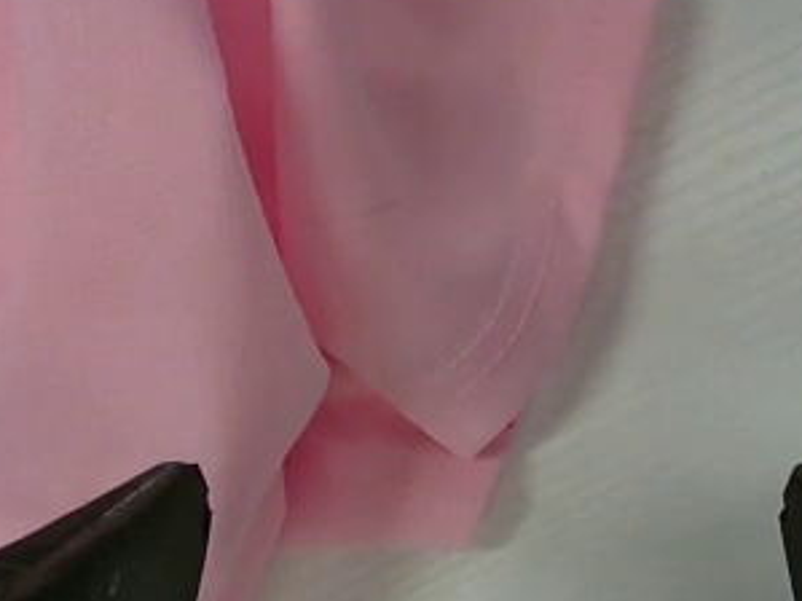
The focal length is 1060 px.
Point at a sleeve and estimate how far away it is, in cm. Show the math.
Position in the image: (460, 44)
Endpoints: (280, 181), (595, 258)
Apparent span = sqrt((595 - 280)^2 + (258 - 181)^2) = 324 px
Physical span: about 6.3 cm
Distance = focal length * physical span / apparent span = 1060 * 6.3 / 324 = 20.6 cm
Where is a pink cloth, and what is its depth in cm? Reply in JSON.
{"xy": [103, 130], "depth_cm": 18.1}
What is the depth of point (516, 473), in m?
0.22
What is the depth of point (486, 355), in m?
0.21
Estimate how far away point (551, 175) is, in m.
0.21
